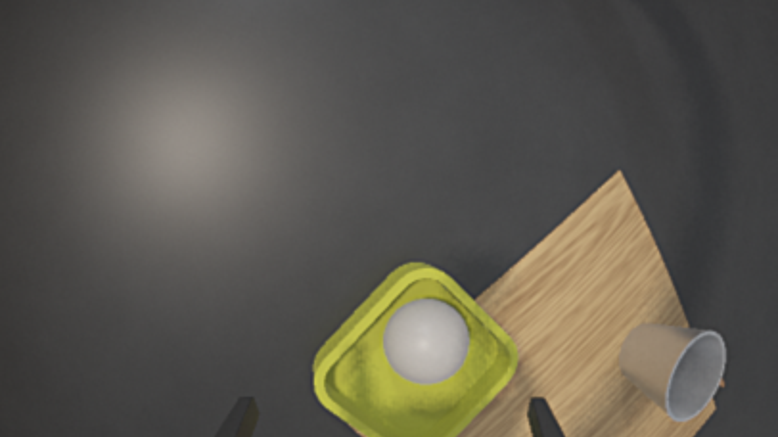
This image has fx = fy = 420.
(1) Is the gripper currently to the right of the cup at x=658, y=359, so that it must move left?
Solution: no
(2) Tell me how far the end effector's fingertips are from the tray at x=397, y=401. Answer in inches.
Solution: 7.2 inches
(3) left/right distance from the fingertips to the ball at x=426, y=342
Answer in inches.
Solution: right: 0.6 inches
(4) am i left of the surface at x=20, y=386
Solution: no
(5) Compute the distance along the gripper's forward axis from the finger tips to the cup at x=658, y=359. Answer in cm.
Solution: 13.8 centimeters
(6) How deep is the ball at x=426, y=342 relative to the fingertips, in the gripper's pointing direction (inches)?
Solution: 4.0 inches
